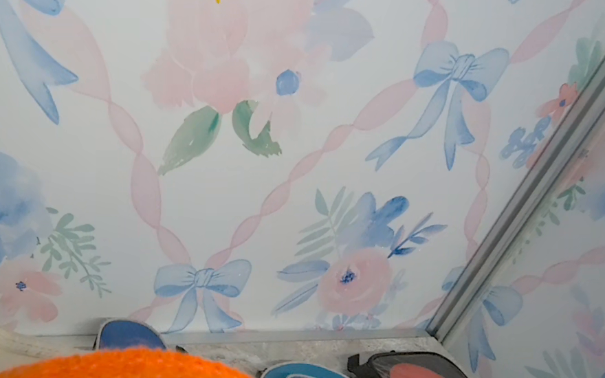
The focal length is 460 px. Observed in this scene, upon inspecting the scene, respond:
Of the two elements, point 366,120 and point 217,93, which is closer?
point 217,93

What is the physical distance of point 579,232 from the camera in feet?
2.662

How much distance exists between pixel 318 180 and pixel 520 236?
0.401m

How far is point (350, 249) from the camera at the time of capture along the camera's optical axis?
72.9 centimetres

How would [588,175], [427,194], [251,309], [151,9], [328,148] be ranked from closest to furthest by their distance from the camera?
[151,9] < [328,148] < [251,309] < [427,194] < [588,175]

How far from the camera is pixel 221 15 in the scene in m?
0.479

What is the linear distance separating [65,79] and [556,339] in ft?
2.558

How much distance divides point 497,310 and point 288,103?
542 millimetres

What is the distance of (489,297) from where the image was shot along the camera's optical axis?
89.2cm

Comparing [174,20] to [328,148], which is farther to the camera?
[328,148]

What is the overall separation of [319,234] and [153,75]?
32.4 cm

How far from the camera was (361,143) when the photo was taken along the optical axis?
65.0 centimetres

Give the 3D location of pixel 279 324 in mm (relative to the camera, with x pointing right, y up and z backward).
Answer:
(-39, -202, -726)

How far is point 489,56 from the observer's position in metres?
0.694

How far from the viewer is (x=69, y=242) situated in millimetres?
480

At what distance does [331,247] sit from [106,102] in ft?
1.268

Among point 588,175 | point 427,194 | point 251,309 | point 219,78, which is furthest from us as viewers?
point 588,175

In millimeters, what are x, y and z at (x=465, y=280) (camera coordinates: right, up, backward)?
(267, -157, -896)

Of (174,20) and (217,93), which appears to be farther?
(217,93)

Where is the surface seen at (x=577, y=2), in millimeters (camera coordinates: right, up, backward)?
(318, 206, -727)

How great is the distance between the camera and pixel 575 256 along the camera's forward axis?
31.86 inches

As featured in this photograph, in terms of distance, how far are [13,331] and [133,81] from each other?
31.7cm

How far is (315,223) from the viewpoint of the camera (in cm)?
67.1
